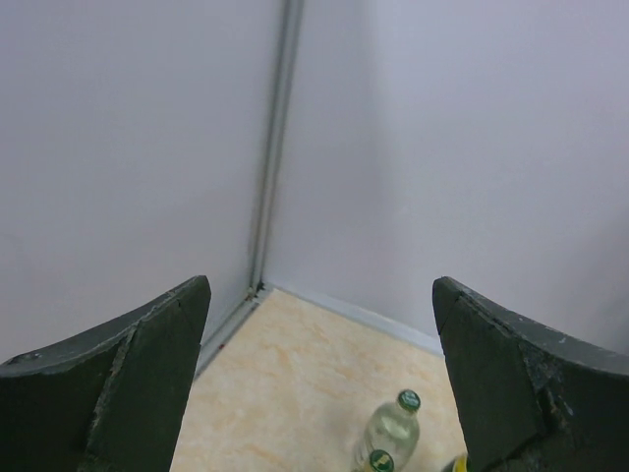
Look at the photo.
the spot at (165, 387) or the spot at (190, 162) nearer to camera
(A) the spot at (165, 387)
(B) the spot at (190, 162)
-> (A)
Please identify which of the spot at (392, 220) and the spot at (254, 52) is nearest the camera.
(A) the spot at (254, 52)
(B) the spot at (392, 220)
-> (A)
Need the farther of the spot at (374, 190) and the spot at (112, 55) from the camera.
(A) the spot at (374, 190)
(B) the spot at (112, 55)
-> (A)
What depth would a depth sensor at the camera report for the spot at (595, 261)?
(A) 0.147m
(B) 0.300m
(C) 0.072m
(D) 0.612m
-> (D)
